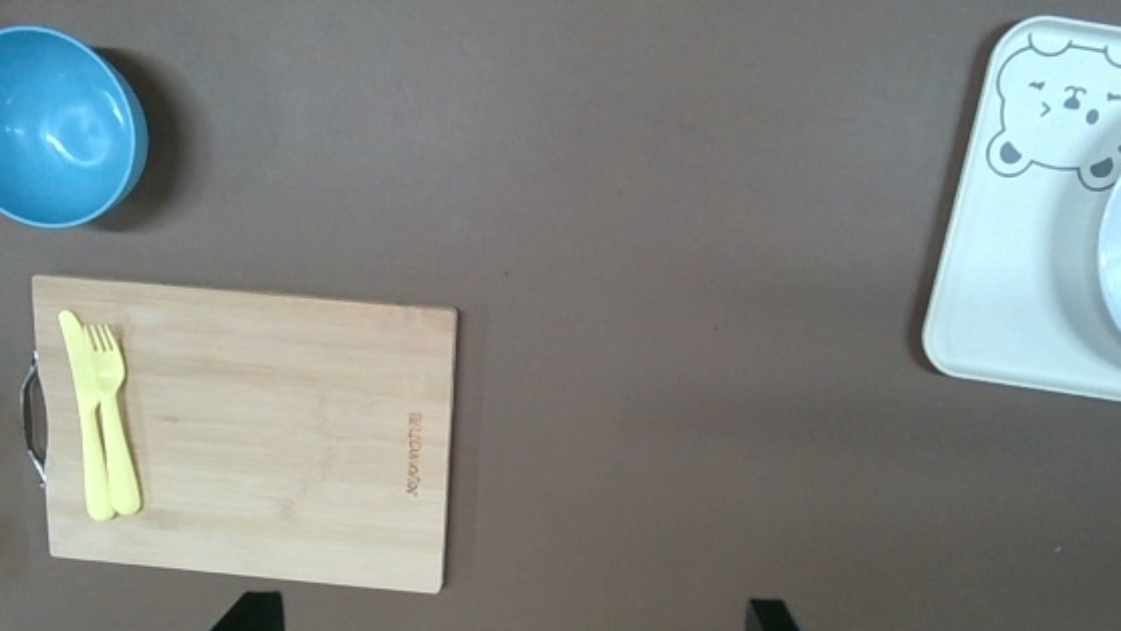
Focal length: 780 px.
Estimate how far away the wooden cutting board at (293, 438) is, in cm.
63.3
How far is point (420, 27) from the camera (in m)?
0.567
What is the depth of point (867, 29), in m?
0.562
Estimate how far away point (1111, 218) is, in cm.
57.7
